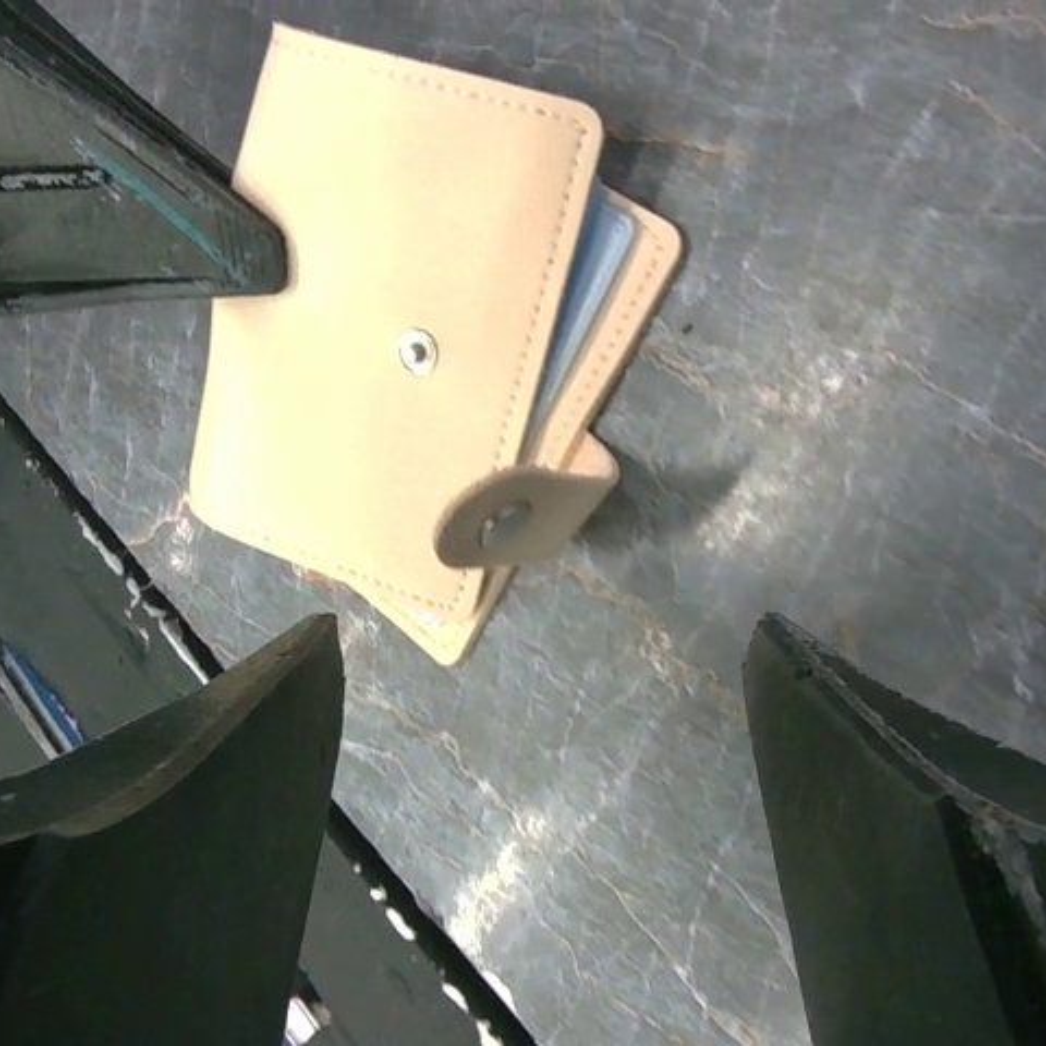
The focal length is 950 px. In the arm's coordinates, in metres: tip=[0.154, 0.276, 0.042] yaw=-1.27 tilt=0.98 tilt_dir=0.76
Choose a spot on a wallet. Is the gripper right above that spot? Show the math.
Wallet: pixel (399, 458)
Spot straight below the gripper: (653, 605)
Error right in the image: about -0.048 m
Error up in the image: about 0.028 m
Image right, in the arm's axes = (cos(yaw), sin(yaw)) = (cos(-1.27), sin(-1.27)) = (0.296, -0.955)
Image up, in the arm's axes = (-sin(yaw), cos(yaw)) = (0.955, 0.296)
Move = error right * image right + error up * image up = -0.048 * (0.296, -0.955) + 0.028 * (0.955, 0.296) = (0.013, 0.054) m
Target = tip + move = (0.154, 0.276) + (0.013, 0.054) = (0.167, 0.330) m
Distance to move = sqrt(0.013^2 + 0.054^2) = 0.056 m
Lined up (within 0.02 m)? 0.056 >= 0.02, so no
